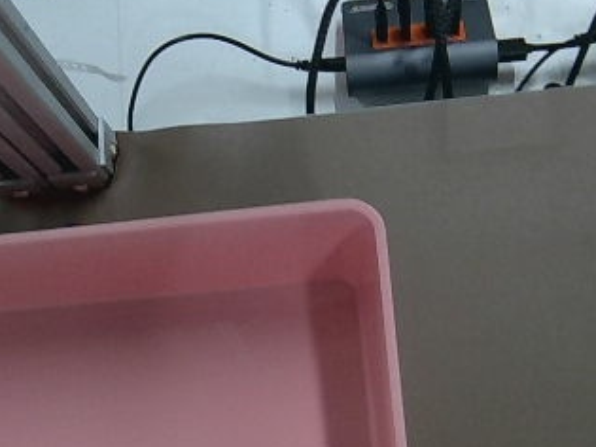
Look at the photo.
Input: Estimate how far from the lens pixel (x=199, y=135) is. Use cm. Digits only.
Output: 47.5
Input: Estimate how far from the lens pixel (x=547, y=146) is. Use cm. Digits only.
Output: 46.3
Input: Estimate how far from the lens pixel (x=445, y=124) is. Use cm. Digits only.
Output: 47.0
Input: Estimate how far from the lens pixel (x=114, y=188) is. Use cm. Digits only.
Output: 47.1
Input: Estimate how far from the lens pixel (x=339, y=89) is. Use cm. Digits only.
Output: 58.4
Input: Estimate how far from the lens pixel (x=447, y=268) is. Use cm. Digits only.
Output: 44.9
